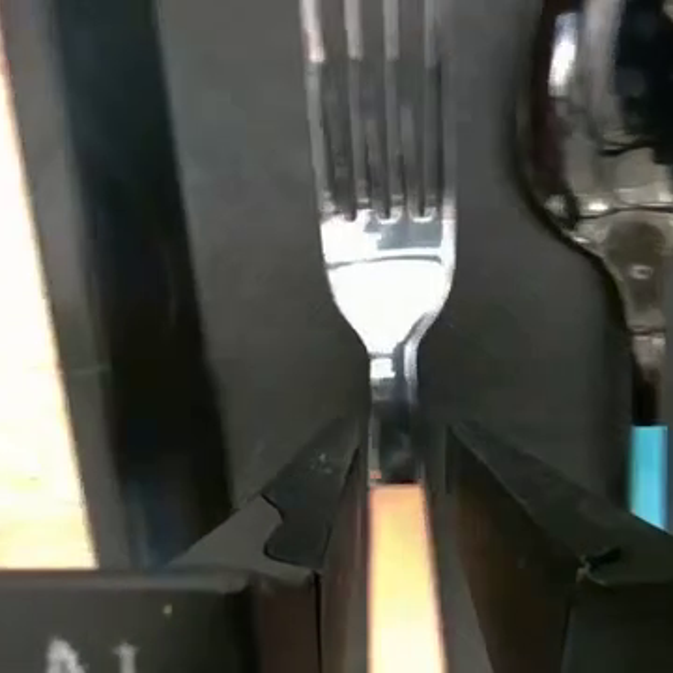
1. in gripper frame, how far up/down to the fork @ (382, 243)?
Go 0.03 m up.
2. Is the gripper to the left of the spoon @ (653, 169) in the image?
Yes.
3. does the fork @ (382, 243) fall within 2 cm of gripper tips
No.
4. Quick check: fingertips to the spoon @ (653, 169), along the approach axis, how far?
0.01 m in the pointing direction.
